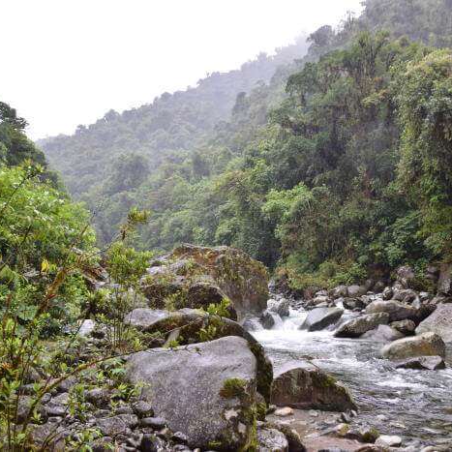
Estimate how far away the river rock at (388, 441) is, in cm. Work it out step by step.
Edges: (375, 440), (402, 441)
True size ≈ 31.8 cm
Size in pixels = √((402 − 375)² + (441 − 440)²) = 27 px
Focal length ≈ 430 px
Distance from the camera = focal length × true size / size in pixels = 430 × 31.8 / 27 = 506.4 cm
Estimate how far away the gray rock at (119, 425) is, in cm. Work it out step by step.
Edges: (96, 426), (138, 419)
True size ≈ 34.4 cm
Size in pixels = √((138 − 96)² + (426 − 419)²) = 43 px
Distance from the camera = focal length × true size / size in pixels = 430 × 34.4 / 43 = 344.0 cm
